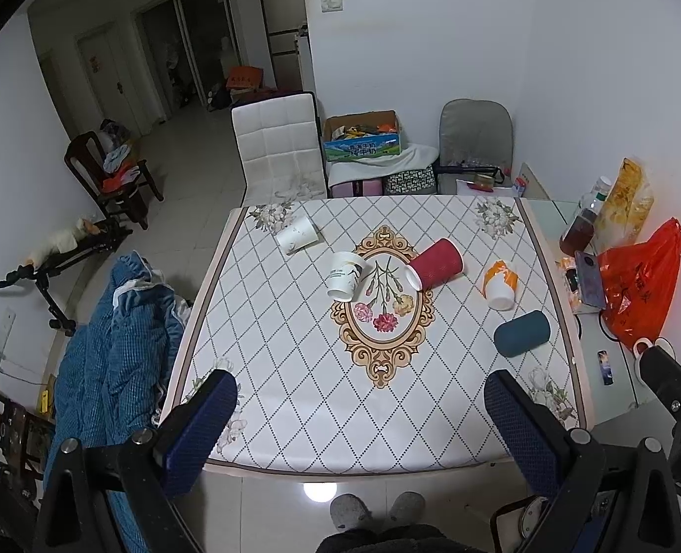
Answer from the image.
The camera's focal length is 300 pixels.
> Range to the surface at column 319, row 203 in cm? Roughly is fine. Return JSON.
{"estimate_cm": 87}
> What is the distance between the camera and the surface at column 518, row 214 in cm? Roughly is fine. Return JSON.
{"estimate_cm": 78}
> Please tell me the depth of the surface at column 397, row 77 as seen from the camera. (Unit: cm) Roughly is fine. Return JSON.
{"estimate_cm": 120}
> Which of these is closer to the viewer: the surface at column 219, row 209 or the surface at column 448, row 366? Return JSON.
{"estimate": "surface at column 448, row 366"}
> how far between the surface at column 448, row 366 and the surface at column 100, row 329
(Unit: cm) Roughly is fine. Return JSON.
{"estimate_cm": 132}
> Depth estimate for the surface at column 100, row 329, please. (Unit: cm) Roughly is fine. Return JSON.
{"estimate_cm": 98}
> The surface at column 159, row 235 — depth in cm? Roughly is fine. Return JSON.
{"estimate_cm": 207}
